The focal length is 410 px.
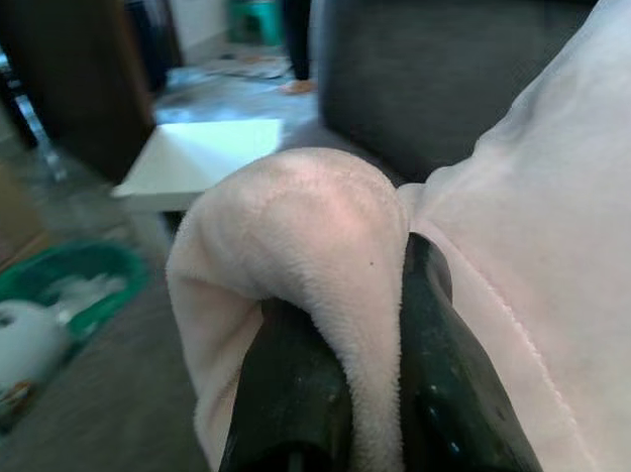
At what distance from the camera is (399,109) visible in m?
0.499

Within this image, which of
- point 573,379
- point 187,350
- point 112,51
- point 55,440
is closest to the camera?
point 573,379

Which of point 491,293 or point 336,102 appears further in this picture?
point 336,102

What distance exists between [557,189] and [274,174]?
0.081 m

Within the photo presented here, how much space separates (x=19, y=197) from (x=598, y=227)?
1.073 m

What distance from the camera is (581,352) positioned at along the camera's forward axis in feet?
0.278

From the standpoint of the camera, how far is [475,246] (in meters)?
0.101

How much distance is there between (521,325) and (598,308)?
0.65 inches

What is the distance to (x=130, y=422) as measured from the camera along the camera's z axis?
0.255m

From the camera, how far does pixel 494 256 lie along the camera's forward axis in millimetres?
99

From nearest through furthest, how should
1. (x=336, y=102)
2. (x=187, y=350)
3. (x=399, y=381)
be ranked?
1. (x=399, y=381)
2. (x=187, y=350)
3. (x=336, y=102)

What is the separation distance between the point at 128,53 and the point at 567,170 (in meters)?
1.069

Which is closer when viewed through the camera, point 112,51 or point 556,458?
point 556,458

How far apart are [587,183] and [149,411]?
0.266 metres

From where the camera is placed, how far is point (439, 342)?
5.5 centimetres

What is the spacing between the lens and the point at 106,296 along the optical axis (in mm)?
849

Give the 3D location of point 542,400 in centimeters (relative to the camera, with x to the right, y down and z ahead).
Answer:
(4.6, 3.3, 8.1)

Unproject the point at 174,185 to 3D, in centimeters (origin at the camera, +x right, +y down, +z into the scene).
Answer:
(-30.2, -10.9, 87.1)

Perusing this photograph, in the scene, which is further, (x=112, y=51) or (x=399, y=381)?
(x=112, y=51)

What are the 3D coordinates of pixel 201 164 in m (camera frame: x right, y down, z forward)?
(-0.257, -0.161, 0.919)

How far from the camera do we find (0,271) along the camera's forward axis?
88.0 cm

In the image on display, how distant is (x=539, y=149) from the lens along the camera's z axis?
11.9cm

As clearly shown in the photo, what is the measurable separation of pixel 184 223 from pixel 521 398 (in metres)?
0.077
